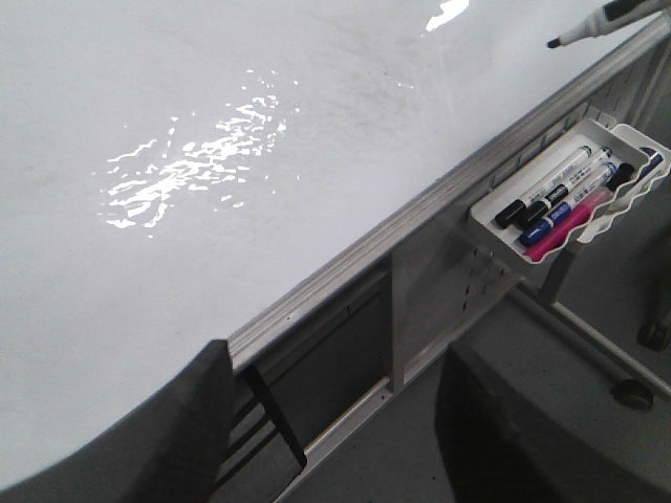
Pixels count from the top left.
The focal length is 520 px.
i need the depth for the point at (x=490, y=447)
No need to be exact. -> 8cm
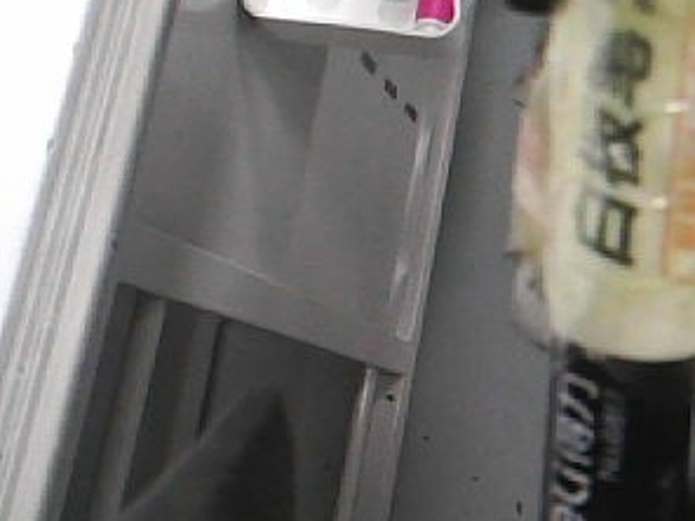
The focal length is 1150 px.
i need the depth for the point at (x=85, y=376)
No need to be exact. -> 29cm
